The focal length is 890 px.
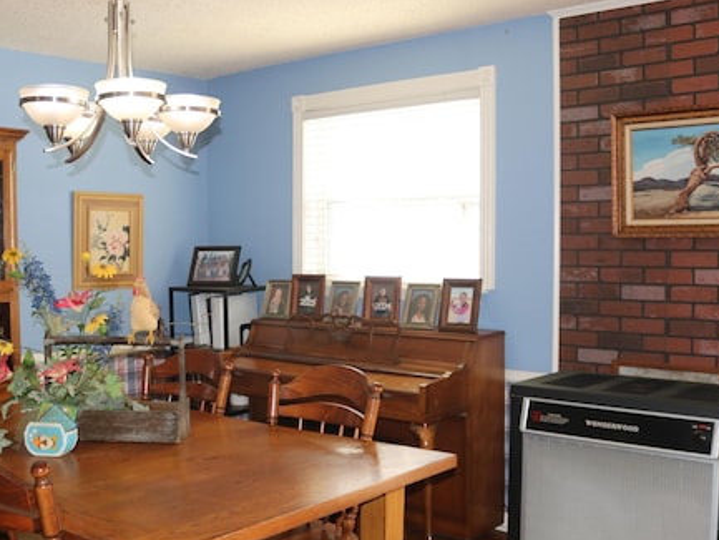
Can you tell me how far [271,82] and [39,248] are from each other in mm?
1589

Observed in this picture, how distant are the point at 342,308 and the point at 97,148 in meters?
1.65

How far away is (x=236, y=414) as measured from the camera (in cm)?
485

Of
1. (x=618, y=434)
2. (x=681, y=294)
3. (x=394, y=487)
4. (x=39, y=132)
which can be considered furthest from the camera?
(x=39, y=132)

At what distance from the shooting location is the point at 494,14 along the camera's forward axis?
13.1 feet

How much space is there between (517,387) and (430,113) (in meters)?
1.63

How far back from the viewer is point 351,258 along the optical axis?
4.77 meters

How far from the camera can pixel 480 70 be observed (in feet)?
13.8

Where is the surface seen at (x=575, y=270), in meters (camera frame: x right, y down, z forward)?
(0.95, 0.00, 3.96)

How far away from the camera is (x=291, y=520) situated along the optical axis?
1.91 m

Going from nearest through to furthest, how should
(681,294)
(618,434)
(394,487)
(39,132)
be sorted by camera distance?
(394,487), (618,434), (681,294), (39,132)

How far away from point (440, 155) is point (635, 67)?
1.02m

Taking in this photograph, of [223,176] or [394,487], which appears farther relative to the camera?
[223,176]

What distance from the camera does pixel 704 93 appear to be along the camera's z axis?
3.63 metres

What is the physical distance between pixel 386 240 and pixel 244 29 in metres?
1.27

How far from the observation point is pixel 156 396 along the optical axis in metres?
3.71

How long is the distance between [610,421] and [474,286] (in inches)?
43.9

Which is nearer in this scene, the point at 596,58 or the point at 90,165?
the point at 596,58

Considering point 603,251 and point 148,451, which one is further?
point 603,251

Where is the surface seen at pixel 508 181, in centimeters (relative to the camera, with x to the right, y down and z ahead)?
(69, -41, 414)

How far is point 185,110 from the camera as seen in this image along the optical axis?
2.50 m

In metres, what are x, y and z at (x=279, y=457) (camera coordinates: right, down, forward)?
(-0.22, 0.51, 2.39)

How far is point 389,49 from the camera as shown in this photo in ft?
14.8
